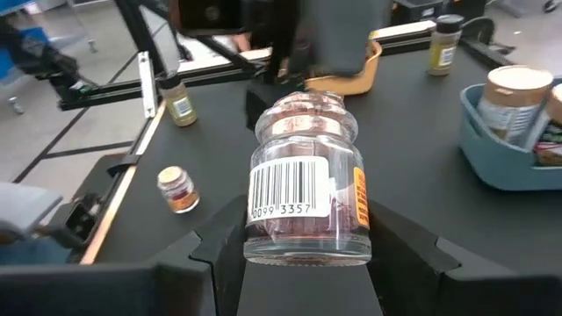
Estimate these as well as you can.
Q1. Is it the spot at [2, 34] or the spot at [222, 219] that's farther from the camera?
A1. The spot at [2, 34].

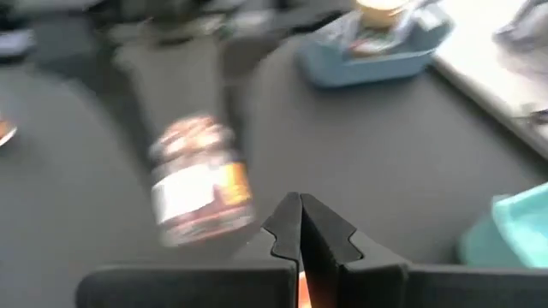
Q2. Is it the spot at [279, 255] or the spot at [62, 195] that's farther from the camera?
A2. The spot at [62, 195].

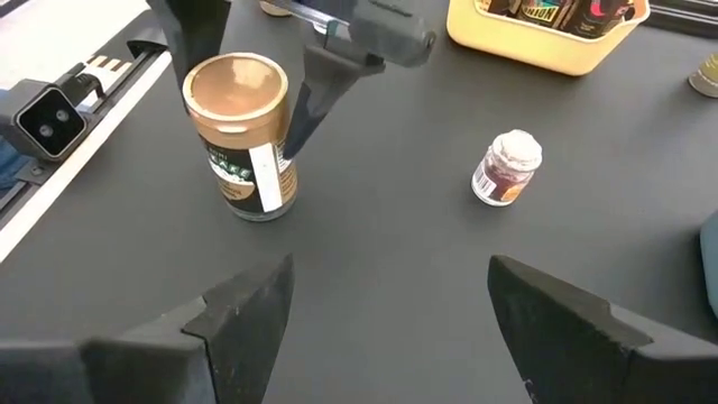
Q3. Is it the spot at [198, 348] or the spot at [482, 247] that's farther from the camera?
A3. The spot at [482, 247].

